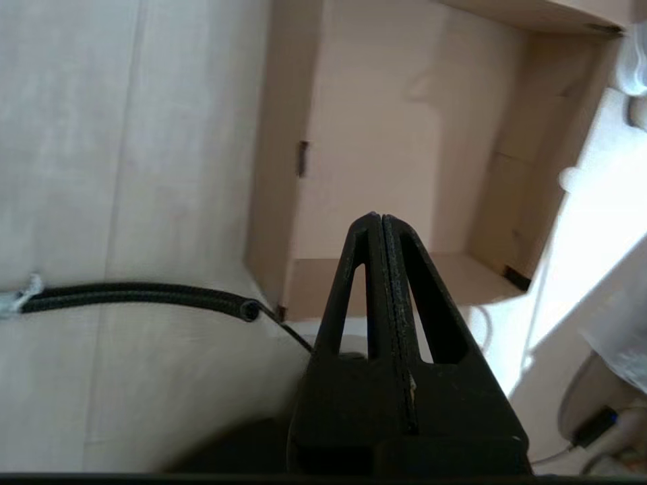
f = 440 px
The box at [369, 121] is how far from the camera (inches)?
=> 18.9 inches
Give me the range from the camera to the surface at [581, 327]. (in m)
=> 0.841 meters
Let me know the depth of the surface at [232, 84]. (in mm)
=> 418 millimeters
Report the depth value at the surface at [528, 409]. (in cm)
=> 86.3 centimeters
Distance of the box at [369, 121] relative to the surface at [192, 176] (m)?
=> 0.198 meters
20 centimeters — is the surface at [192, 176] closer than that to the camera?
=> No
